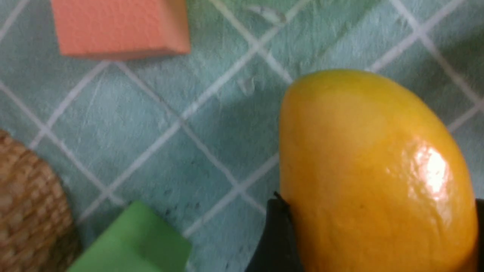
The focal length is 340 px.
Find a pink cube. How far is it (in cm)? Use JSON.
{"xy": [120, 28], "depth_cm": 10.9}
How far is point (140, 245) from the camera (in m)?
0.14
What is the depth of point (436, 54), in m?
0.14
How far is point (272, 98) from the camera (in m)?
0.14
